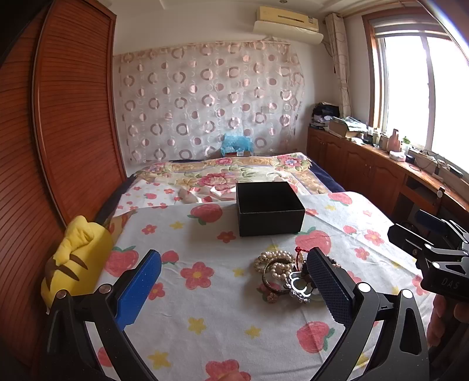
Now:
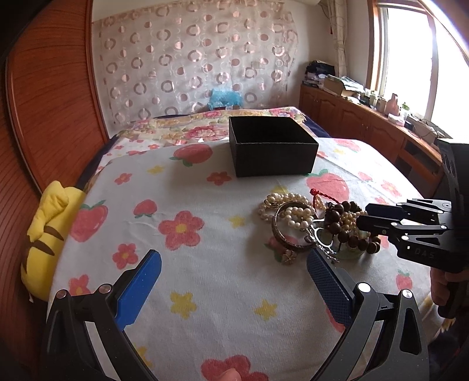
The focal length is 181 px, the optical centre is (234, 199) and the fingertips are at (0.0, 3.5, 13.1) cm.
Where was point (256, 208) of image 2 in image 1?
[253, 262]
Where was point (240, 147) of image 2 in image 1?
[242, 216]
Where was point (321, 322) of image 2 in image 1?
[292, 343]
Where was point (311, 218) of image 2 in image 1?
[289, 271]
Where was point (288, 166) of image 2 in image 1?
[281, 228]
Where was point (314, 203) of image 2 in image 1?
[297, 258]
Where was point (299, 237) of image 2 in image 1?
[281, 284]
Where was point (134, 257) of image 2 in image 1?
[162, 292]
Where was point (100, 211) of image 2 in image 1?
[131, 254]
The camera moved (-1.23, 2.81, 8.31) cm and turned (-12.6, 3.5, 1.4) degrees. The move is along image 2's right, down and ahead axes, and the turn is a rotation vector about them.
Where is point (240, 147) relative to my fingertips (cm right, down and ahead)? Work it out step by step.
Same point in image 1: (242, 216)
Lens distortion: small
Without the rotation = (242, 216) rotated by (12.6, -3.5, -1.4) degrees = (231, 176)
Parallax in y = 176 - 147 = 29 px
Pixels from centre = 176 - 199 = -23 px
Depth = (focal length * move down - pixels from centre * move ahead) / parallax = (181 * 2.81 - (-23) * 8.31) / 29 = (508.61 - (-191.13)) / 29 = 699.74 / 29 = 24.1 cm
Right of the camera: about 0.8 cm
Down from the camera: about -7.1 cm
Offset = (right, down, depth) - fingertips = (0.8, -7.1, 24.1) - (0.0, 3.5, 13.1) = (0.8, -10.6, 11.0) cm
Between the fingers? no
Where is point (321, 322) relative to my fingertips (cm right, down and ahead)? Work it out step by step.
Same point in image 1: (292, 343)
Lens distortion: large, but it mostly cancels out here
Without the rotation = (292, 343) rotated by (12.6, -3.5, -1.4) degrees = (276, 284)
Parallax in x = 276 - 321 = -45 px
Pixels from centre = 276 - 234 = 42 px
Depth = (focal length * move right - pixels from centre * move ahead) / parallax = (181 * (-1.23) - 42 * 8.31) / (-45) = (-222.63 - 349.02) / (-45) = -571.65 / (-45) = 12.7 cm
Right of the camera: about 8.4 cm
Down from the camera: about 11.7 cm
Offset = (right, down, depth) - fingertips = (8.4, 11.7, 12.7) - (0.0, 3.5, 13.1) = (8.4, 8.2, -0.4) cm
Between the fingers? no
